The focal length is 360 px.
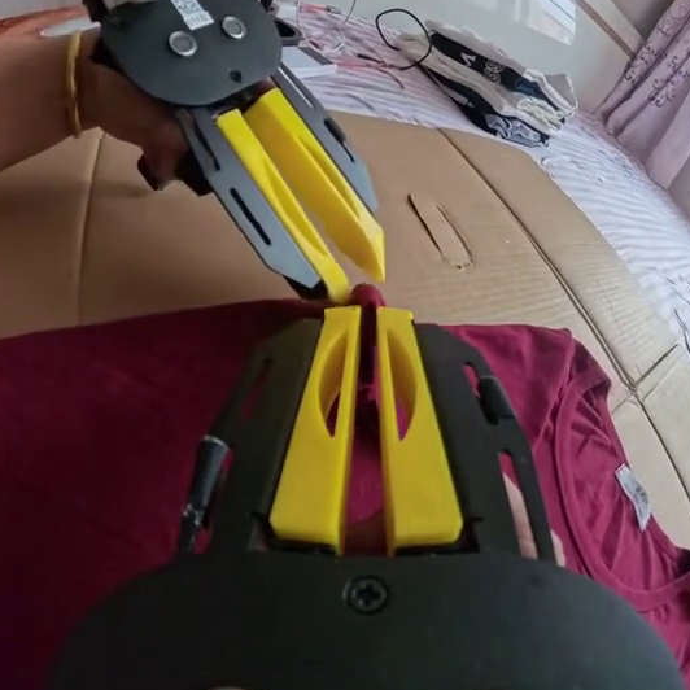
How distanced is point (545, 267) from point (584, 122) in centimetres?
198.2

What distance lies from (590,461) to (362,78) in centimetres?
102.5

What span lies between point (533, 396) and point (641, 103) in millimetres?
2878

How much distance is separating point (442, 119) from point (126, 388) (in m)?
1.004

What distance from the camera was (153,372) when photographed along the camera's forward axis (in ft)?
0.952

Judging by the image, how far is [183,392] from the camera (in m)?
0.292

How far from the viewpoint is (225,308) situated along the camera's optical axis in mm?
336

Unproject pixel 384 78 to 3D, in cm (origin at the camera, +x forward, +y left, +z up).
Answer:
(89.0, -11.0, 77.8)

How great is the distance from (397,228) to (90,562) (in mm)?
520

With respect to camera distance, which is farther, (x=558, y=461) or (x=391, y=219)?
(x=391, y=219)

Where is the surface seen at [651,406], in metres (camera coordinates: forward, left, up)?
(0.505, -0.539, -0.121)

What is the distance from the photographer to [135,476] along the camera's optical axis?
248 millimetres

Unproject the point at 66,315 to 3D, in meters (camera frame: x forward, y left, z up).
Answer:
(0.291, 0.266, 0.022)

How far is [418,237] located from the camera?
0.516m

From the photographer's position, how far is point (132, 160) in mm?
412

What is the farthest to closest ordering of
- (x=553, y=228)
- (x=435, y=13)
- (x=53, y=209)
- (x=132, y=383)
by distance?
1. (x=435, y=13)
2. (x=553, y=228)
3. (x=53, y=209)
4. (x=132, y=383)

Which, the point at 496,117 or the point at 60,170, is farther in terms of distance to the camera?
the point at 496,117

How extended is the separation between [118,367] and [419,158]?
25.25 inches

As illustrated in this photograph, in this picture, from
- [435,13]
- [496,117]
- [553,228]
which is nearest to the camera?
[553,228]

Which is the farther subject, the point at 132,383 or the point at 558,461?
the point at 558,461

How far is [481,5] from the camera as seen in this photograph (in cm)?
119.1

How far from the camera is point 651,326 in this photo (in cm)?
65.3

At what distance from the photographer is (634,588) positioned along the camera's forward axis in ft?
0.993
